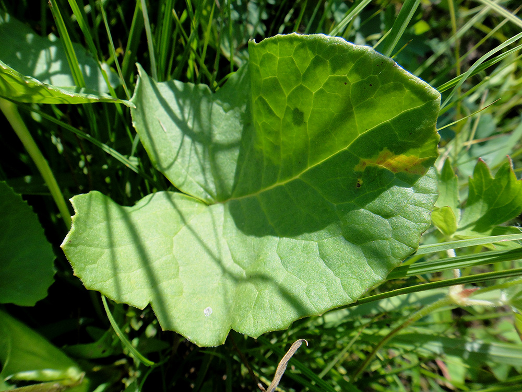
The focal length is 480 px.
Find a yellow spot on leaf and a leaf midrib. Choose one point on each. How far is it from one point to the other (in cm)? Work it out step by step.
Yellow spot on leaf: at (394, 163), depth ≈ 13.4 cm
Leaf midrib: at (317, 163), depth ≈ 14.7 cm
Difference across the image ≈ 2.0 cm
Depth difference = 14.7 - 13.4 = 1.3 cm
Straight-line distance = √(difference across the image² + depth difference²) = √(2.0² + 1.3²) = 2.4 cm
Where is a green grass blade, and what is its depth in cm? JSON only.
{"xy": [93, 141], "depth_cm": 15.8}
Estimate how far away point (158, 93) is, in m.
0.163
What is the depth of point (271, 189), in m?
0.157
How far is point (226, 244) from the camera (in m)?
0.154
